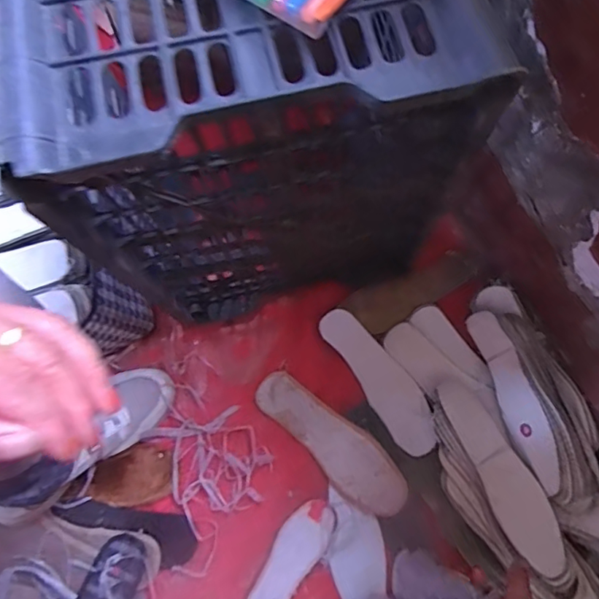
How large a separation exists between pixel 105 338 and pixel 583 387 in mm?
584

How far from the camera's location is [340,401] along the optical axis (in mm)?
710

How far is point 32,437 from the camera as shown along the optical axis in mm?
214

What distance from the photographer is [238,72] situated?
1.057 ft

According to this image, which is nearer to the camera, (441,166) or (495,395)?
(441,166)

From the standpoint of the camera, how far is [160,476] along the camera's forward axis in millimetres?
700

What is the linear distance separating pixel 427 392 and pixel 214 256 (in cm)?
33.9

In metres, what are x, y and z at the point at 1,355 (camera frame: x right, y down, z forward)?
(-0.119, 0.021, 0.218)

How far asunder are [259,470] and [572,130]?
0.546 meters

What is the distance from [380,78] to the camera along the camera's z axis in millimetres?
313

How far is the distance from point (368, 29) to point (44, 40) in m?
0.214

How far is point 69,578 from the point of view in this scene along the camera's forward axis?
0.678 metres

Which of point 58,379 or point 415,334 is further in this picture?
point 415,334

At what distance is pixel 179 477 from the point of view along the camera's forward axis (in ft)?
2.290

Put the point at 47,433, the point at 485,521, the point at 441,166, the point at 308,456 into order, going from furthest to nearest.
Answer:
the point at 308,456
the point at 485,521
the point at 441,166
the point at 47,433

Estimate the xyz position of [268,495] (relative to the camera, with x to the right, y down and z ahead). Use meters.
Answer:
(-0.036, 0.245, 0.698)

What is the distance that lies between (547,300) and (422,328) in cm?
17.1

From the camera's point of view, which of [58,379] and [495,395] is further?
[495,395]

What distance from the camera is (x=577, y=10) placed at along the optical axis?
1.269ft

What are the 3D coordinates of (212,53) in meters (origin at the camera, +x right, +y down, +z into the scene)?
(-0.058, -0.164, 0.327)

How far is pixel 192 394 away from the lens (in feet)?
2.372

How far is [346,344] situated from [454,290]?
175 millimetres

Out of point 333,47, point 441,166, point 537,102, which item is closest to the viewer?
point 333,47
